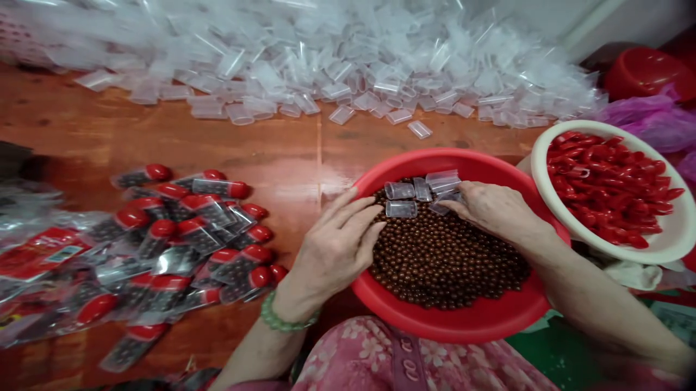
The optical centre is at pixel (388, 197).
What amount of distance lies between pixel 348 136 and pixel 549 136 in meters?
0.37

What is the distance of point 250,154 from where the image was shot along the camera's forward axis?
0.34 metres

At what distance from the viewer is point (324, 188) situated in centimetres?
34.0

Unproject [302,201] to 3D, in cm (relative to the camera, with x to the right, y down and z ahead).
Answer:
(-16.3, 1.0, 33.1)

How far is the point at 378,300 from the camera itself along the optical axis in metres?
0.20

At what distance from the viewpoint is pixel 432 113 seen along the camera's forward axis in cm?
43.6

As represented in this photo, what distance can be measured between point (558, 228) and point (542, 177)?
0.10 m

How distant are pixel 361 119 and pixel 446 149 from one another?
240 mm

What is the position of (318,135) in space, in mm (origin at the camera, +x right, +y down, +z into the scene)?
(-149, -174, 374)

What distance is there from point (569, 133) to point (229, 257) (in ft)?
2.16

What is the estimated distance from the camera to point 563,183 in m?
0.33

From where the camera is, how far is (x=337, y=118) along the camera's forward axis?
0.38 m

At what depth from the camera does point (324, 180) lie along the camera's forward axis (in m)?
0.34

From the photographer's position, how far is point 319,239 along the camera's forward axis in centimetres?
15.5

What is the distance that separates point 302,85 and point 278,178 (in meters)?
0.27

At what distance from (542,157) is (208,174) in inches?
22.14

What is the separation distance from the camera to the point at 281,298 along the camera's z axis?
0.17 metres

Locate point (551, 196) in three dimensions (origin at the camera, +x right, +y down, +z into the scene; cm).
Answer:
(24.1, -0.2, 25.8)
